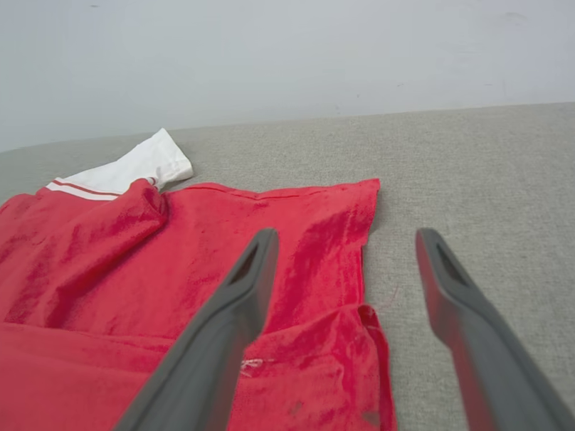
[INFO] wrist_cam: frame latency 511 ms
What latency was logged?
The logged frame latency was 511 ms.

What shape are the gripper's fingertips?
The fingertips are rounded.

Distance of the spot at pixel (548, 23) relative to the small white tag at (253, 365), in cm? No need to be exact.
~57 cm

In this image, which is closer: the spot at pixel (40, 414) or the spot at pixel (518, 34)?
the spot at pixel (40, 414)

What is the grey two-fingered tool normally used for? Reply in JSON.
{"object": "gripper", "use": "grasping and holding objects"}

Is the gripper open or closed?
The gripper is open.

